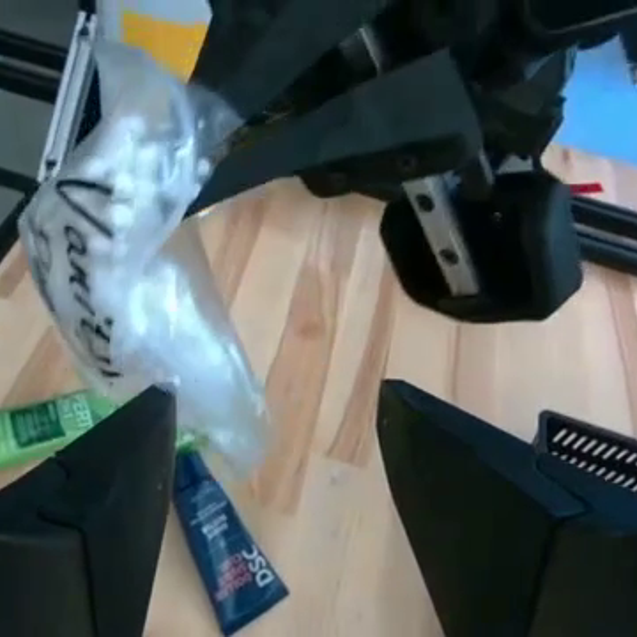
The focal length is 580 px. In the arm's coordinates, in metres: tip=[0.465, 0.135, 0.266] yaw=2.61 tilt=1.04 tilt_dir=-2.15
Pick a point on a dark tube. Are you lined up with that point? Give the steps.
Dark tube: at (222, 544)
Going straight down, the gripper lands: below the picture
Offset right in the picture ≈ 0.001 m
Offset up in the picture ≈ 0.057 m
Picture right, in the arm's axes = (cos(yaw), sin(yaw)) = (cos(2.61), sin(2.61)) = (-0.862, 0.507)
Picture up, in the arm's axes = (-sin(yaw), cos(yaw)) = (-0.507, -0.862)
Move = offset right × picture right + offset up × picture up = 0.001 × (-0.862, 0.507) + 0.057 × (-0.507, -0.862) = (-0.030, -0.049) m
Goal = tip + move = (0.465, 0.135) + (-0.030, -0.049) = (0.435, 0.086) m
Distance to move = √((-0.030)² + (-0.049)²) = 0.057 m
Lined up (within 0.02 m)? 0.057 ≥ 0.02, so no
